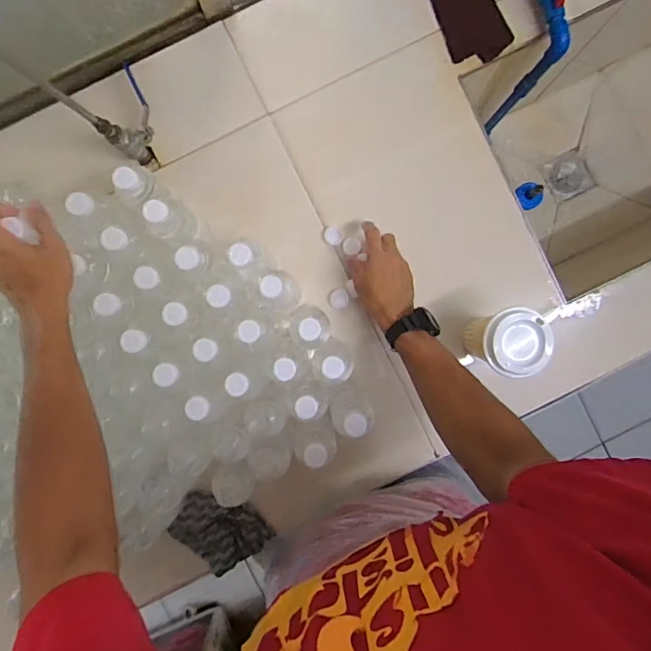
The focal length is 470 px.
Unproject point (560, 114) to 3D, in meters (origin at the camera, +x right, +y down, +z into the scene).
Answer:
(0.553, -0.498, 1.114)

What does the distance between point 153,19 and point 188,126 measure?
149 mm

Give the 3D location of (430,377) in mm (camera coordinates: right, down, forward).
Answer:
(126, 62, 568)

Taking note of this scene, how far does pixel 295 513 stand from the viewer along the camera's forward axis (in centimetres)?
73.8

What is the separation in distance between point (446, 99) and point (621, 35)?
0.679 metres

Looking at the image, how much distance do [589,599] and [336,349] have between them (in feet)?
1.477

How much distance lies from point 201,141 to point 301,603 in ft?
2.134

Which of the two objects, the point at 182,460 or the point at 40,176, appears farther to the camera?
the point at 40,176

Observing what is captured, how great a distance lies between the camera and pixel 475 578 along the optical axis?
1.050ft

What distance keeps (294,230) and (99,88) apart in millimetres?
377

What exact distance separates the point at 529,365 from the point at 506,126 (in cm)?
73.4

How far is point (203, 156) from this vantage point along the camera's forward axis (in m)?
0.749

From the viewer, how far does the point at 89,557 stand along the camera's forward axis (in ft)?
1.249

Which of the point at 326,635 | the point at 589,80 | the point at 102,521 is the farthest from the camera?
the point at 589,80

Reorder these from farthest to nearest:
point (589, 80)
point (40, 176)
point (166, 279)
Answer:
point (589, 80)
point (40, 176)
point (166, 279)

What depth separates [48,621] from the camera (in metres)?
0.310

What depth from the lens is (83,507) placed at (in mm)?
402

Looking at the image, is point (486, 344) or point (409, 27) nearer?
point (486, 344)

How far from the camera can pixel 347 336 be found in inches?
28.73

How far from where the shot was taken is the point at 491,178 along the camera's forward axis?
753mm

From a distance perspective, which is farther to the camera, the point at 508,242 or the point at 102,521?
the point at 508,242

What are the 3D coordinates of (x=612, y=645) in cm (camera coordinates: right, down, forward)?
(14.2, 15.8, 23.4)

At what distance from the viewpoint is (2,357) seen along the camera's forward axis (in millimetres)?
572
